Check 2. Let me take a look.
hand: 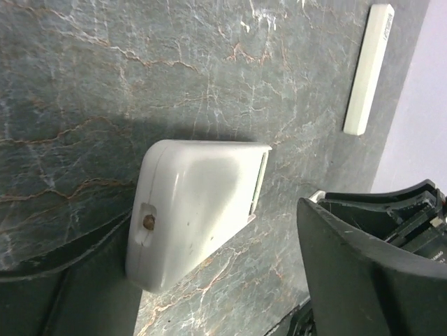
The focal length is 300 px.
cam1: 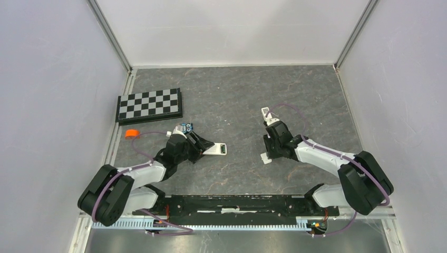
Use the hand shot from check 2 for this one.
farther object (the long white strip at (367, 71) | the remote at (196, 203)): The long white strip
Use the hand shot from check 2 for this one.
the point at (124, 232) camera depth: 0.11 m
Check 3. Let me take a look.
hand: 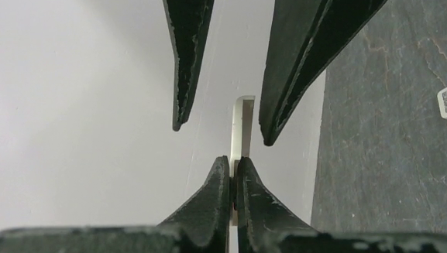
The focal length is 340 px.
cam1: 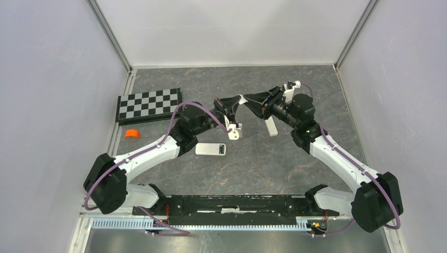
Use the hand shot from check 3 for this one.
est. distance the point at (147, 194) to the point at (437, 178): 0.44 m
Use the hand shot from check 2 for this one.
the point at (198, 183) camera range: 0.11 m
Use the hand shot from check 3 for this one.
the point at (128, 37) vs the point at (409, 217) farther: The point at (128, 37)
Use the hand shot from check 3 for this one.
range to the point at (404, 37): 0.48 m
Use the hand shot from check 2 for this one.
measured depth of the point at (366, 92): 0.36 m
